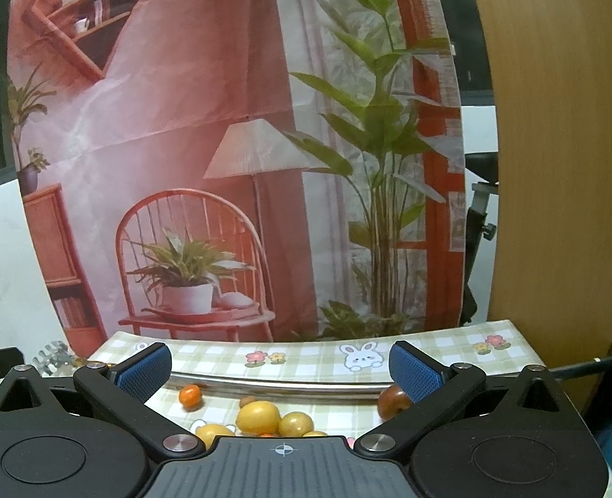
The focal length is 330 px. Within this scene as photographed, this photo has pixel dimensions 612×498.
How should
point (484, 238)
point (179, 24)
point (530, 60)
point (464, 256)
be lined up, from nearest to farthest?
point (530, 60), point (179, 24), point (464, 256), point (484, 238)

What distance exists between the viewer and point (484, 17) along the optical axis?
522mm

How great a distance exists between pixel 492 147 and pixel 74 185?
4.933 feet

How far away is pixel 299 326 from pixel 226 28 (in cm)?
79.7

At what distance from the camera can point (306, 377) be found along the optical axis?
576 mm

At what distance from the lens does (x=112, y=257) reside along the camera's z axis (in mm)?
842

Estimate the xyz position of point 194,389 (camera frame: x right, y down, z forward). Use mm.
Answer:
(-188, 239, 515)

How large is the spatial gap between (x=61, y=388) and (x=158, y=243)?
0.83 m

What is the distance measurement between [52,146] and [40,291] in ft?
2.11

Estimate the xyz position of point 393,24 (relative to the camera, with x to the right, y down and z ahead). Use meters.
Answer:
(0.217, -0.535, 0.650)

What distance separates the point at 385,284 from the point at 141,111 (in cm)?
76.5

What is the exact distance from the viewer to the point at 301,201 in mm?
792

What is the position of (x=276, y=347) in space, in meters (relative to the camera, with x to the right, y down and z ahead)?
(-0.060, 0.206, 0.684)

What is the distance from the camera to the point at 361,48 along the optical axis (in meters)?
0.68

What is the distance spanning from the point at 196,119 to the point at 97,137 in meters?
0.29

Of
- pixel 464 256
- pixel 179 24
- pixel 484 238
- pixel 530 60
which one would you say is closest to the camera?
pixel 530 60

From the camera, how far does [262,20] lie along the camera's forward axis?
2.149 feet

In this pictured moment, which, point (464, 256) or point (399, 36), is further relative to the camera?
point (464, 256)

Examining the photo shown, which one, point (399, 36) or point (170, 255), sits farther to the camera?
point (170, 255)

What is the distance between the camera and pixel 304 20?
0.66m

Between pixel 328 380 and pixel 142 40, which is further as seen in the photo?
pixel 142 40

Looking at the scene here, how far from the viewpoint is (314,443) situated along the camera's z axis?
0.06m

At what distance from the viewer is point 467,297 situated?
3.747 ft
